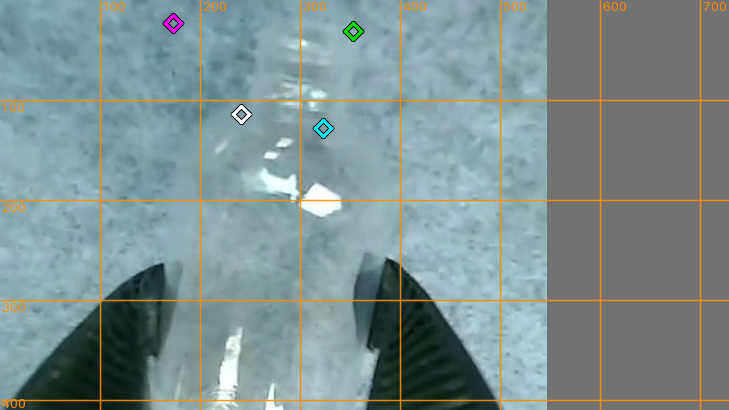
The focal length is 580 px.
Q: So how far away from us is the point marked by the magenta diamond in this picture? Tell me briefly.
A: Approximately 11.2 centimeters.
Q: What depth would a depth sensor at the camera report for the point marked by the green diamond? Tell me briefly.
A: The camera is 11.1 centimeters from the point marked by the green diamond.
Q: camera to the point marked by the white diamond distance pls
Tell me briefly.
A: Around 12.0 centimeters.
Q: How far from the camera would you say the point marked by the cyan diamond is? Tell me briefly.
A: Roughly 11.9 centimeters.
